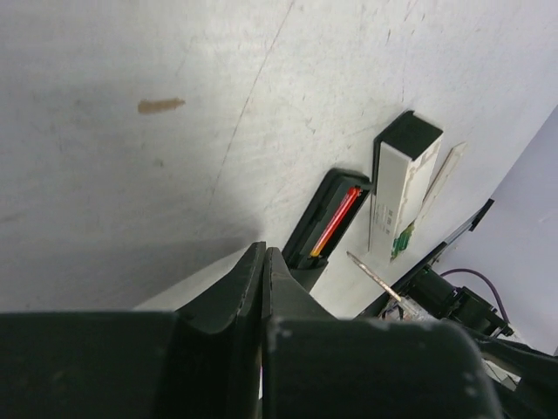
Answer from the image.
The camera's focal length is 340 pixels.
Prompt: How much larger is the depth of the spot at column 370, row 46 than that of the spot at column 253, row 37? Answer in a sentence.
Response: The spot at column 370, row 46 is 3.7 centimeters farther back.

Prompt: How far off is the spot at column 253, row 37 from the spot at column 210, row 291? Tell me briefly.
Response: Approximately 6.9 centimeters.

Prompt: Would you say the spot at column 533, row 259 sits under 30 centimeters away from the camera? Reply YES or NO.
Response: NO

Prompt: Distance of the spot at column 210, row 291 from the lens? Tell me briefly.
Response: Roughly 9.2 centimeters.

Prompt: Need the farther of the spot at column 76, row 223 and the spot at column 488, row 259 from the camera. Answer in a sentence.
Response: The spot at column 488, row 259 is farther.

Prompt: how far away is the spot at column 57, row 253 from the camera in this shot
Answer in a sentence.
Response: The spot at column 57, row 253 sits about 9.0 centimeters away.

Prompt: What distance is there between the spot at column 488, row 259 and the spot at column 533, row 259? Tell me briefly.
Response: Around 8.9 centimeters, point to point.

